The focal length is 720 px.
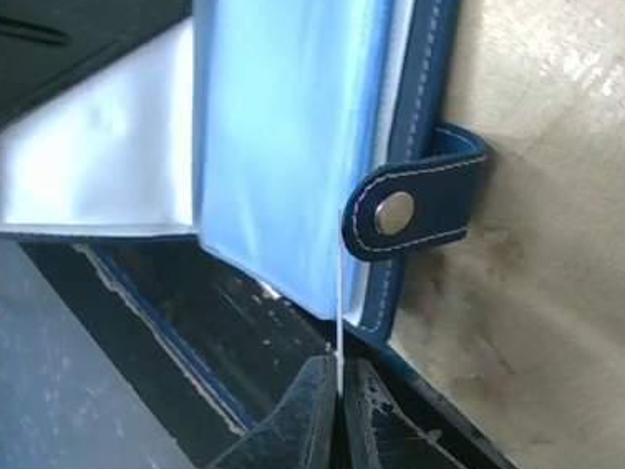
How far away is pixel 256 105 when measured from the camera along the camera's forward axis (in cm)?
19.2

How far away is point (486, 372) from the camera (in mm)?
186

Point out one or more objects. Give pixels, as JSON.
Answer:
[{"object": "clear sleeves", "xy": [274, 93]}]

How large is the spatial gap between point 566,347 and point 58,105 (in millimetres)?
150

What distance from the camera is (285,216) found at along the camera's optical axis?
0.19 meters

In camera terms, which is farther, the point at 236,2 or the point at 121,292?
the point at 121,292

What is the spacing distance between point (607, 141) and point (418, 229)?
44 millimetres

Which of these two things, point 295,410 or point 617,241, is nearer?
point 295,410

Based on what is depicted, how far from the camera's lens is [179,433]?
0.30 meters

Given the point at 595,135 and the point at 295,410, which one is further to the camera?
the point at 595,135

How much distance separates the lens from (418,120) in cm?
16.5

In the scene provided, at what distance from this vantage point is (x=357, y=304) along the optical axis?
187 millimetres

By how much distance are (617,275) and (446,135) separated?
0.165 feet

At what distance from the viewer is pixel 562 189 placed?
0.15 meters

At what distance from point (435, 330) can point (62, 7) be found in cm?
13.0

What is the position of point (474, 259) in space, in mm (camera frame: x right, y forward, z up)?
(41, 178, -6)

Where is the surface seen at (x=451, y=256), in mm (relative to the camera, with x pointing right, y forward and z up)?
(36, 183, -6)

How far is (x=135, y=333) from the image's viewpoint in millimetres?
306
